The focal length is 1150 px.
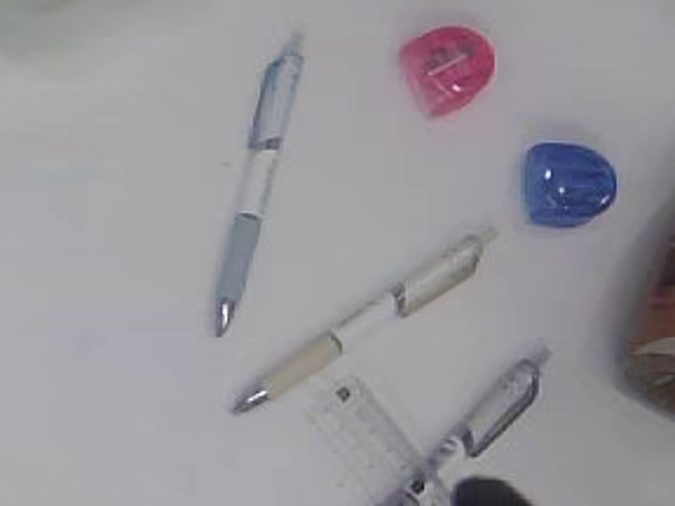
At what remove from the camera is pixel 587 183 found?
1.769 ft

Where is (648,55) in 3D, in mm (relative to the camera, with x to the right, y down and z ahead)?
(150, -97, 591)

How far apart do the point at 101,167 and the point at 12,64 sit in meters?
0.062

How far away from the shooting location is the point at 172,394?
0.481m

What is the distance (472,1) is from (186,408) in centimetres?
24.6

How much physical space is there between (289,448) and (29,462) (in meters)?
0.109

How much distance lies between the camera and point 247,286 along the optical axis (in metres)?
0.503

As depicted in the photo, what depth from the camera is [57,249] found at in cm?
48.6

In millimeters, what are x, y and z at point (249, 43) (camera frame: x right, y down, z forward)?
(-41, -98, 537)

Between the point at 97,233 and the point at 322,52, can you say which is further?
the point at 322,52

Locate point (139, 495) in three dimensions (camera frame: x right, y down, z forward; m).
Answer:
(-0.081, 0.100, 0.466)

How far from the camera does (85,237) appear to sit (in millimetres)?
491

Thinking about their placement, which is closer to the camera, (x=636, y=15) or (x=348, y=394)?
(x=348, y=394)

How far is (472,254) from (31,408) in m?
0.206

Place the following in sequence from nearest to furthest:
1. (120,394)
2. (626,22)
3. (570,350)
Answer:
1. (120,394)
2. (570,350)
3. (626,22)

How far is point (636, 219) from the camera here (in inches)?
22.18

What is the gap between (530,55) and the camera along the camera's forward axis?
57.4cm

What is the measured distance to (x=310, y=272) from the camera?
513 mm

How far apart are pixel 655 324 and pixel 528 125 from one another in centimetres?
11.5

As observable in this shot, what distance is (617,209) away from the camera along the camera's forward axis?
1.844ft

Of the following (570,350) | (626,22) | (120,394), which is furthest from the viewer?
(626,22)

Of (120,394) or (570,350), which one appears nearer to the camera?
(120,394)

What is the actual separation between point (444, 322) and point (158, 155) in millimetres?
148
